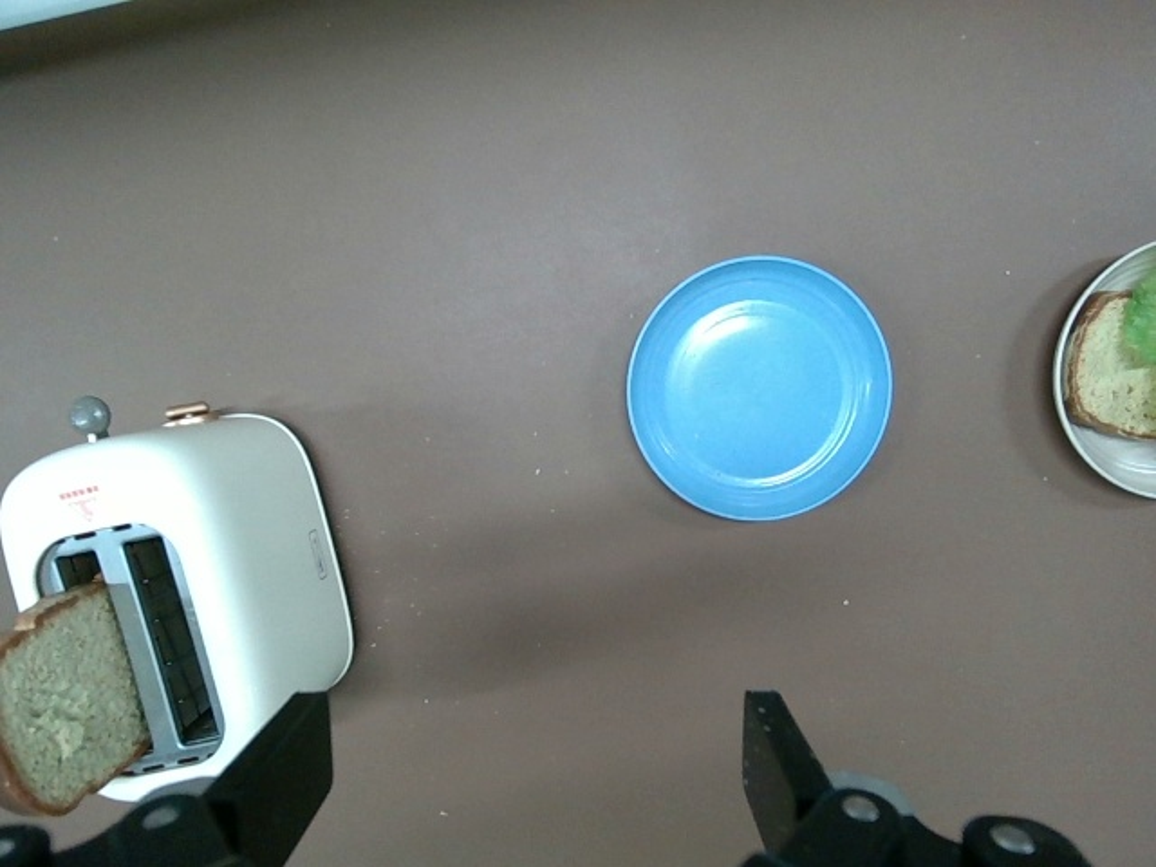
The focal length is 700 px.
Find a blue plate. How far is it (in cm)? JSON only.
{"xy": [761, 365], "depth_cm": 53.6}
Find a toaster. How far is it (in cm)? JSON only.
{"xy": [194, 513], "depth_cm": 40.3}
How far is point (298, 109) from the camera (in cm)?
53.3
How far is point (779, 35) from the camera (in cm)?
52.2
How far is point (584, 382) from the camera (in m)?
0.549
